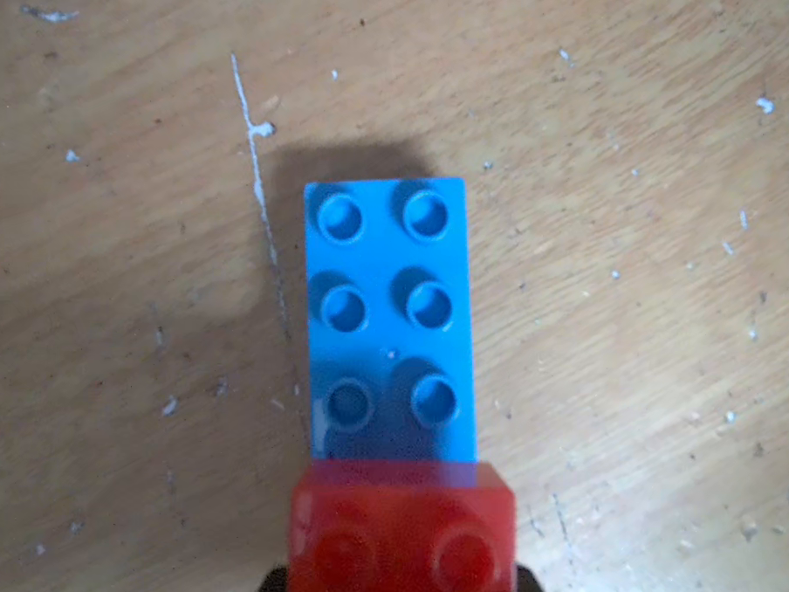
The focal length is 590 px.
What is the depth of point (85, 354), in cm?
12.9
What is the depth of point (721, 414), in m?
0.131
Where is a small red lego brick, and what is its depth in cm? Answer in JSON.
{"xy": [399, 547], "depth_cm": 8.0}
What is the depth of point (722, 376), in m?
0.131
